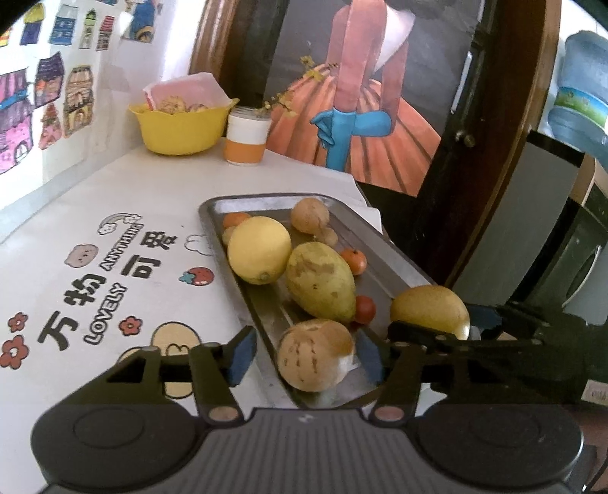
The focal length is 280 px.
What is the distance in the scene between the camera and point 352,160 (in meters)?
0.86

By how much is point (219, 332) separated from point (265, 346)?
38 mm

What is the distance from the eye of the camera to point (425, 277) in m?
0.29

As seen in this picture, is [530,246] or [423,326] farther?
[530,246]

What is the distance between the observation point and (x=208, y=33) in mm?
440

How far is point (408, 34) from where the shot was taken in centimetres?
60.6

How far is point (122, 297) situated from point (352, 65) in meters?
0.84

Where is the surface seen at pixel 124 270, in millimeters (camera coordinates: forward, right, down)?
(215, -162, 6)

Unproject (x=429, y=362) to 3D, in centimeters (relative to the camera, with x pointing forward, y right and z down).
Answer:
(9.0, 4.5, 3.6)

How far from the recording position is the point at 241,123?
45.2 centimetres

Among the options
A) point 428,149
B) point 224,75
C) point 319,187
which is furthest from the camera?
point 428,149

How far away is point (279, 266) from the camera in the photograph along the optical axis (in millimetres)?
226

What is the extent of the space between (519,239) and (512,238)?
27 mm

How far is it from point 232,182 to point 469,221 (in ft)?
2.52

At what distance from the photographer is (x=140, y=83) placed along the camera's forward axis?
412 millimetres

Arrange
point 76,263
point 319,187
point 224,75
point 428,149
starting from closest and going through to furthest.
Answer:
point 76,263 < point 319,187 < point 224,75 < point 428,149

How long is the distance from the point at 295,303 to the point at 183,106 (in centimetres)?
40.0

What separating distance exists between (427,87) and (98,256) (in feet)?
3.12

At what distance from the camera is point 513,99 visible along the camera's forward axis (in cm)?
58.5

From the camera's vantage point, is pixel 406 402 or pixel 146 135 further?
pixel 146 135

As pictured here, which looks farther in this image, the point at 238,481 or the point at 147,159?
the point at 147,159

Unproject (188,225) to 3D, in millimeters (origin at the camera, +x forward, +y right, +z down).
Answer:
(298, -132, -42)

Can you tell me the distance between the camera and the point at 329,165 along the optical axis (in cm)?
87.4
